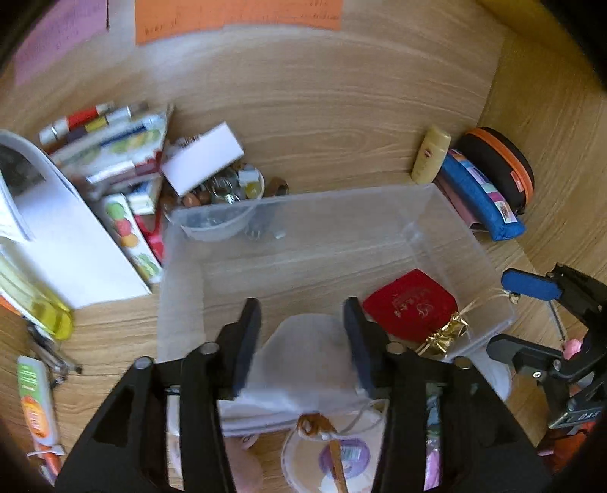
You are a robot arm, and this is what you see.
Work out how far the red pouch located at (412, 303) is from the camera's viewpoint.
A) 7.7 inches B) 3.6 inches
A
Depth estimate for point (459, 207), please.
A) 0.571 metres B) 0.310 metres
B
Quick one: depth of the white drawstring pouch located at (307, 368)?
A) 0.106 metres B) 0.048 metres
A
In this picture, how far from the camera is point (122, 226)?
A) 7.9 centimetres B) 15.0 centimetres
B
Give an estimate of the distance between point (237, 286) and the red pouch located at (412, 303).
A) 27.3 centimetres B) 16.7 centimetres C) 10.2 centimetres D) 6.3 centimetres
B
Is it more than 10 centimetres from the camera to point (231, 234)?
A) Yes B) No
A
